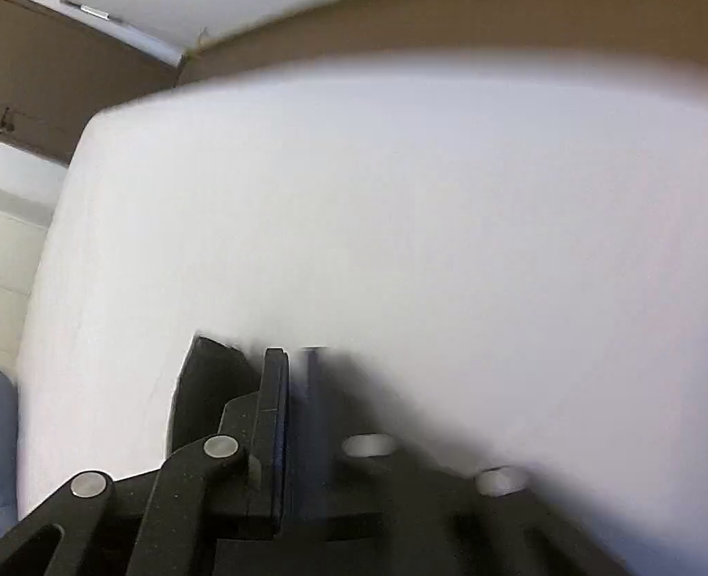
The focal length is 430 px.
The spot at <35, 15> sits 1.65m from the camera.
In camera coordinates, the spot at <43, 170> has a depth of 1.99m.
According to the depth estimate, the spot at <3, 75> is 1.65m from the camera.
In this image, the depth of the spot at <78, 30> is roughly 1.87m.
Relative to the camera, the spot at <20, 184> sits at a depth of 1.92m.
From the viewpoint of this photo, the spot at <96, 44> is 1.97m away.
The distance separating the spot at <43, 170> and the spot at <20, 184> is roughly 0.17m.
